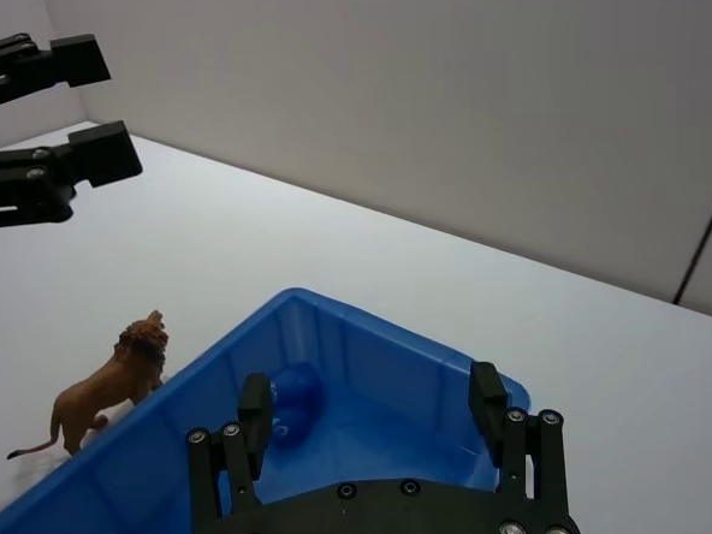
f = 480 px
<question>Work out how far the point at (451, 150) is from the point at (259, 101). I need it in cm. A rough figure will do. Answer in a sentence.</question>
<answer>The straight-line distance between the point at (451, 150) and the point at (259, 101) is 27 cm.</answer>
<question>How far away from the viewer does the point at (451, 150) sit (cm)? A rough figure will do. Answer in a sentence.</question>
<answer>In camera coordinates, the point at (451, 150) has a depth of 48 cm.</answer>
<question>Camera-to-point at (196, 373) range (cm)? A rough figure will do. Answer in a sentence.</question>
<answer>The distance between the lens and the point at (196, 373) is 28 cm.</answer>
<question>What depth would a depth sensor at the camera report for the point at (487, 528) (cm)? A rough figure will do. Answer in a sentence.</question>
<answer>The estimated depth of the point at (487, 528) from the camera is 10 cm.</answer>
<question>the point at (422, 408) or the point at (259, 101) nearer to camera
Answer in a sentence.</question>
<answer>Depth-wise, of the point at (422, 408) and the point at (259, 101), the nearer is the point at (422, 408).</answer>
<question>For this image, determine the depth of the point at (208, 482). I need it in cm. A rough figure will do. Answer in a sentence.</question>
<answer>The estimated depth of the point at (208, 482) from the camera is 13 cm.</answer>
